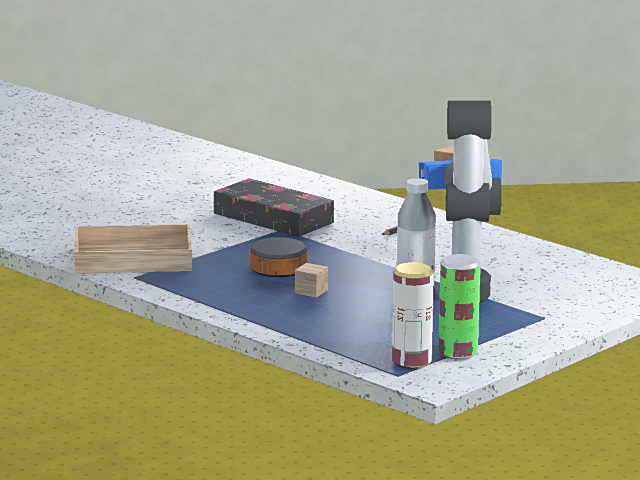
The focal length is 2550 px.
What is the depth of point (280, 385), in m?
5.52
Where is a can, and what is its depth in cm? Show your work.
Location: (459, 306)
Opposite edges: (458, 358), (460, 254)
Span in pixels = sqrt((460 - 458)^2 + (358 - 254)^2) = 104 px
Real span: about 14.0 cm
Distance = focal length * real span / span in pixels = 2550 * 14.0 / 104 = 343.3 cm
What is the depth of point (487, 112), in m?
3.55
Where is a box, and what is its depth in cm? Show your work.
Location: (274, 207)
Opposite edges: (213, 191), (333, 222)
Span in pixels = sqrt((333 - 213)^2 + (222 - 191)^2) = 124 px
Real span: about 19.5 cm
Distance = focal length * real span / span in pixels = 2550 * 19.5 / 124 = 401.0 cm
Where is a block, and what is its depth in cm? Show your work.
Location: (311, 280)
Opposite edges: (295, 280), (327, 280)
Span in pixels = 327 - 295 = 32 px
Real span: about 4.6 cm
Distance = focal length * real span / span in pixels = 2550 * 4.6 / 32 = 366.6 cm
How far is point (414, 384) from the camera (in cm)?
334.6
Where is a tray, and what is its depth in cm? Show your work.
Location: (133, 248)
Opposite edges: (74, 249), (191, 247)
Span in pixels = sqrt((191 - 74)^2 + (249 - 247)^2) = 117 px
Real span: about 17.5 cm
Distance = focal length * real span / span in pixels = 2550 * 17.5 / 117 = 381.4 cm
